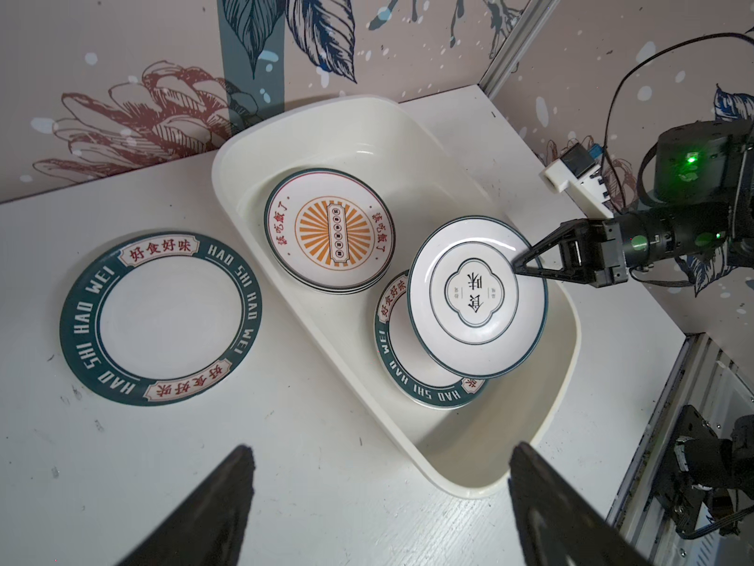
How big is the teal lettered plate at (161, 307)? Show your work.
Real size: about 17.8 cm
Edge pixels: (126, 241), (194, 395)
Size in the image = sqrt((194 - 126)^2 + (395 - 241)^2) = 168 px
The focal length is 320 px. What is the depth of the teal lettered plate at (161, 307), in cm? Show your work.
Depth = focal length * real size / size in the image = 320 * 17.8 / 168 = 33.9 cm
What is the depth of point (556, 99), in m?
0.724
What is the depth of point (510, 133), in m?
0.744
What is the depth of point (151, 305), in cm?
34.4
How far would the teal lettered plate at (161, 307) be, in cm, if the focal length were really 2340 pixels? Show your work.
Depth = focal length * real size / size in the image = 2340 * 17.8 / 168 = 247.9 cm
